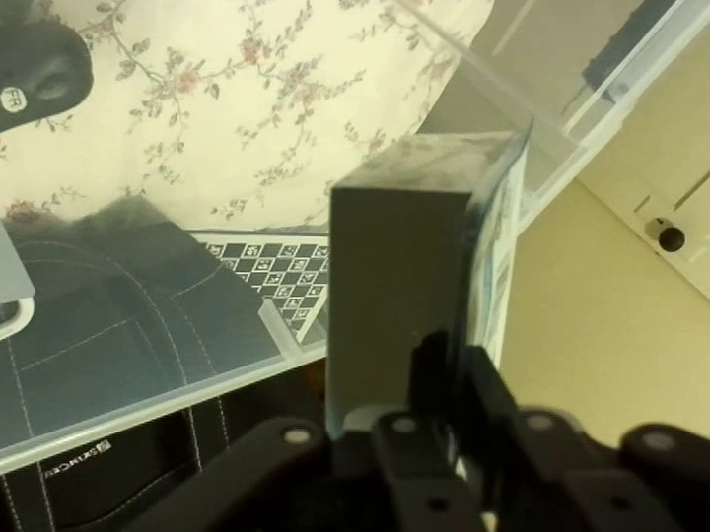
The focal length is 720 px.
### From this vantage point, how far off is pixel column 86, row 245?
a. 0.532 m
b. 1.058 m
a

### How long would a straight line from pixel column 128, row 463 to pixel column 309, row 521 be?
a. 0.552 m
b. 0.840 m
a

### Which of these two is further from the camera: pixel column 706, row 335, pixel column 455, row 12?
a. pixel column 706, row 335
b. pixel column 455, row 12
a

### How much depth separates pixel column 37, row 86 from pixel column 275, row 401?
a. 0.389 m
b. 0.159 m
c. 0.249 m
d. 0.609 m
c

